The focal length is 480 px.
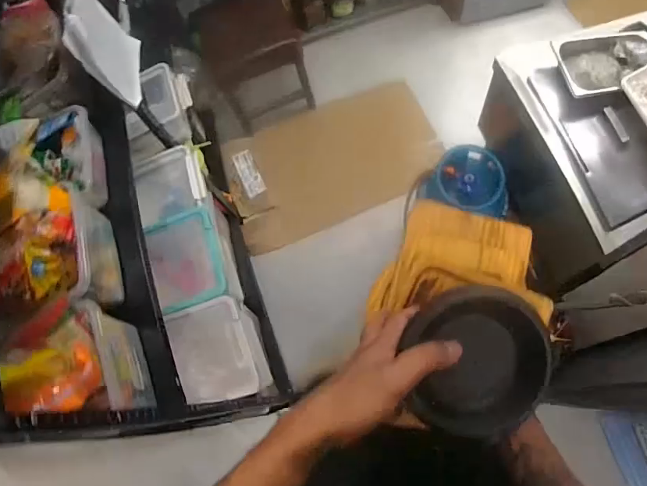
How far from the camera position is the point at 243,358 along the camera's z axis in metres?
1.023

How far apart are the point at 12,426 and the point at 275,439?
0.278 metres

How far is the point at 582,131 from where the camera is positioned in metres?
1.002

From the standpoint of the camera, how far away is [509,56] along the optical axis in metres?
1.087

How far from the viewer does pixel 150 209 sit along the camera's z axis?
1225 millimetres

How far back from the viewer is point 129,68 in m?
0.962

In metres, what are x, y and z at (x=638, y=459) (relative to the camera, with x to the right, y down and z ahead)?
(0.418, 0.317, 0.511)

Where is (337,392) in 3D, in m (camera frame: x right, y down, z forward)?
(0.009, 0.111, 0.347)

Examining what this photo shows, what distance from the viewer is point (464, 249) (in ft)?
1.726

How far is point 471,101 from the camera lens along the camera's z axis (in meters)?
1.941

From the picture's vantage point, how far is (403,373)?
0.350m

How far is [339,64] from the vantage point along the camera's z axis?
1.933 metres

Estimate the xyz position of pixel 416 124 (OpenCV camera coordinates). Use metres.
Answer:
(0.386, -0.494, 1.940)
